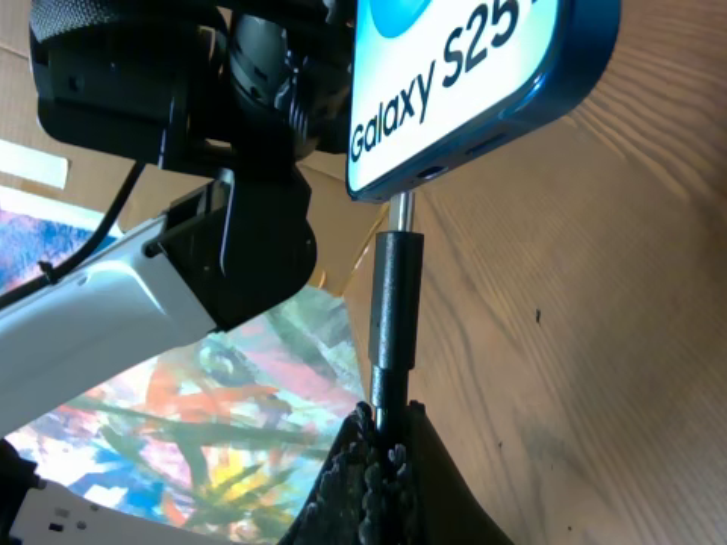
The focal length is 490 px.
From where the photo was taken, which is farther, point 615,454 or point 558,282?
point 558,282

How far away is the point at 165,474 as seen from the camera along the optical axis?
116.5 centimetres

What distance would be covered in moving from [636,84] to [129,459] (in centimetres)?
119.0

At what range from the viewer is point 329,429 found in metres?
1.159

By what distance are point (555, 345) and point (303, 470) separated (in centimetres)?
98.2

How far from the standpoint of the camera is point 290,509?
132.0 cm

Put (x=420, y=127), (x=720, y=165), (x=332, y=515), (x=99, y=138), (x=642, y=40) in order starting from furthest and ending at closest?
(x=642, y=40), (x=720, y=165), (x=99, y=138), (x=420, y=127), (x=332, y=515)

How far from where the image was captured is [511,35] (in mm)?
61

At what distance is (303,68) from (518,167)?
41.5cm

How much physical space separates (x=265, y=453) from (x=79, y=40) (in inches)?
44.39

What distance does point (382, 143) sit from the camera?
9.6 centimetres

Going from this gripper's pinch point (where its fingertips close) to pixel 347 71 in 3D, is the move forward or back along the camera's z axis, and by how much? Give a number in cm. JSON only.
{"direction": "forward", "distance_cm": 7.8}

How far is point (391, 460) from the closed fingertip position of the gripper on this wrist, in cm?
1.9

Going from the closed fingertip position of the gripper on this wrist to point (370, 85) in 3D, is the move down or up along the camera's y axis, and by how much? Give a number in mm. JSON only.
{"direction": "up", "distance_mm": 74}

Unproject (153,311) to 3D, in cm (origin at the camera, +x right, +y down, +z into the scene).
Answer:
(-9.6, 1.8, 22.7)

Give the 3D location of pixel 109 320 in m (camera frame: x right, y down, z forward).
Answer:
(-0.116, 0.022, 0.226)

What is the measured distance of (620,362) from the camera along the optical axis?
352mm

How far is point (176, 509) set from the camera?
124.3 centimetres

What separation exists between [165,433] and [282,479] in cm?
32.5

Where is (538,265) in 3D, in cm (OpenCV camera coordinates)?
(16.5, -0.6, 45.9)

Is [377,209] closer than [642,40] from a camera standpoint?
No

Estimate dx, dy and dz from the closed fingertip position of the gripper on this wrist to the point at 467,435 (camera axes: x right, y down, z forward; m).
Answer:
(0.101, 0.125, 0.385)

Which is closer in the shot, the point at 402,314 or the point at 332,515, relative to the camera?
the point at 332,515

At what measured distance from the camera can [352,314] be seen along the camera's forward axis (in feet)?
2.801

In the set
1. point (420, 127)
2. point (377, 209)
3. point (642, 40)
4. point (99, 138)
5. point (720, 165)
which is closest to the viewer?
point (420, 127)

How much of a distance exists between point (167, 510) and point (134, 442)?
27.3cm

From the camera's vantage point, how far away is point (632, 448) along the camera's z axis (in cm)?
32.5
